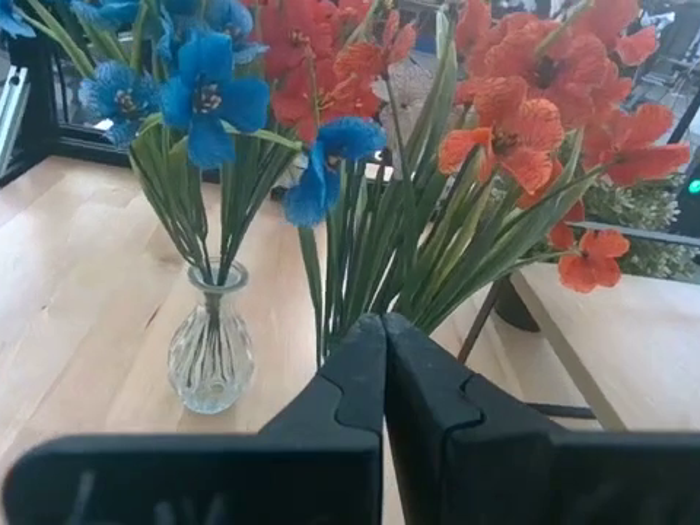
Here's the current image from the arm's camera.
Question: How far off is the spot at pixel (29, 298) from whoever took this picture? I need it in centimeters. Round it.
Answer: Its depth is about 40 centimeters.

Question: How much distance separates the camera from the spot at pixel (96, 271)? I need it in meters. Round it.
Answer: Around 0.44 meters.

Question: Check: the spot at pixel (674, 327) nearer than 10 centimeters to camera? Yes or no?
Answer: no

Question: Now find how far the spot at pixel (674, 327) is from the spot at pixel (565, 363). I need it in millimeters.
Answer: 89 millimeters or so.

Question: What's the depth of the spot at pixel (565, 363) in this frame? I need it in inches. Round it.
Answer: Its depth is about 10 inches.

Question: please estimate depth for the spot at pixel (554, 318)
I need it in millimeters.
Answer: 271 millimeters.

